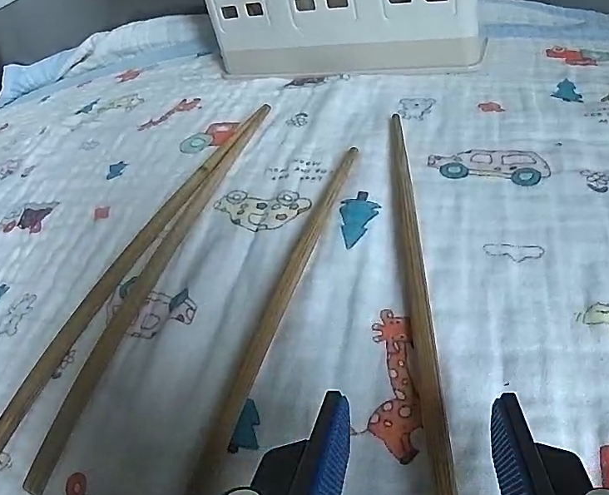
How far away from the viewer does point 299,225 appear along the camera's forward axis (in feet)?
0.707

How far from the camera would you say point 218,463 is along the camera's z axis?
0.144m

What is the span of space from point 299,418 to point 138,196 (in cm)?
17.3

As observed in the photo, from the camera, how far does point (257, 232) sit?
0.221 meters

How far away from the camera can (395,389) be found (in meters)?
0.149

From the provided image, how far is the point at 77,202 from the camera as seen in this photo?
0.953 feet

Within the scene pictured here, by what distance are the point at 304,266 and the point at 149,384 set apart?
0.241ft

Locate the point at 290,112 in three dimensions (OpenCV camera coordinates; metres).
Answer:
(-0.010, -0.080, 0.300)

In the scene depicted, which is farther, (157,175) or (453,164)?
(157,175)

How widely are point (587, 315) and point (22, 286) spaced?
0.264 metres

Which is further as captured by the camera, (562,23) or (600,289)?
(562,23)

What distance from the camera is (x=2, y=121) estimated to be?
49.2cm

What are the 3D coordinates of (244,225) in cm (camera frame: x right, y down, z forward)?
(-2.7, -1.0, 22.7)

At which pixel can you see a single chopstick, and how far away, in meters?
(284, 294), 0.187 meters

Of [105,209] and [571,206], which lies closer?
[571,206]

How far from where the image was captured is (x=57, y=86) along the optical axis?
1.671 feet

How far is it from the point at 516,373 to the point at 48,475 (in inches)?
6.46

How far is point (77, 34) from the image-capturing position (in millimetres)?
529
